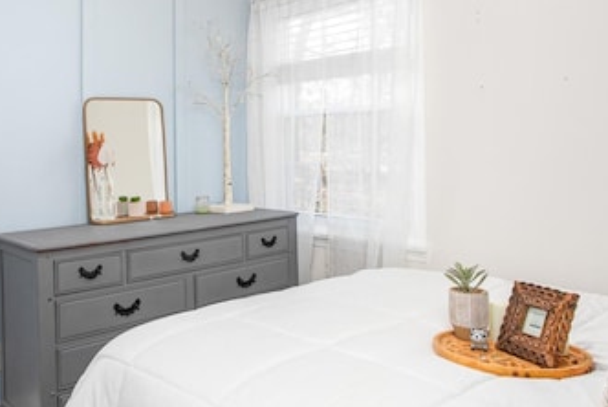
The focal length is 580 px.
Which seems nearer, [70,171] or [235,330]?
[235,330]

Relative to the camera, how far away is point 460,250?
9.13ft

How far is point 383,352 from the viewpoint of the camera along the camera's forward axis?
4.78 feet

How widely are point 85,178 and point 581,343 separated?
2.17 metres

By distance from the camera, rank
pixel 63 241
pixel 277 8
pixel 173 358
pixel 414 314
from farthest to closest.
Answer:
pixel 277 8
pixel 63 241
pixel 414 314
pixel 173 358

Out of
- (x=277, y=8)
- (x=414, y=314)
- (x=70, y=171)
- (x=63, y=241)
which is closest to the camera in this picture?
(x=414, y=314)

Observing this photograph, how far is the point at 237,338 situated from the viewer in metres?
1.50

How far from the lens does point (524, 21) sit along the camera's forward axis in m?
2.52

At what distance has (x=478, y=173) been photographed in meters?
2.71

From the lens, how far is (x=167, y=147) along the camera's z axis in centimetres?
314

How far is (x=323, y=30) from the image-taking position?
3.18 m

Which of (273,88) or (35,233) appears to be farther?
(273,88)

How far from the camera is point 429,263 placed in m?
2.89

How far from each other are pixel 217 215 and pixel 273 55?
3.46 ft

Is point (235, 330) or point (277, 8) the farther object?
point (277, 8)

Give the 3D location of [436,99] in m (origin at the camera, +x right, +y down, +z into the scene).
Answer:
(0.60, -0.49, 2.81)

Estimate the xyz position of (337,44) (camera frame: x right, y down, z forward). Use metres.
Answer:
(0.17, -0.85, 3.13)

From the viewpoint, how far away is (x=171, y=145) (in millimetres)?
3165

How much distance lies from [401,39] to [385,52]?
11 cm

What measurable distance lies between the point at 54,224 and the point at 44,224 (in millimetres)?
48

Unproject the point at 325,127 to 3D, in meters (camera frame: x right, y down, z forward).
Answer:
(0.10, -0.42, 3.22)

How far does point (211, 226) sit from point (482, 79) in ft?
4.49

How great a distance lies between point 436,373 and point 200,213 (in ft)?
6.56
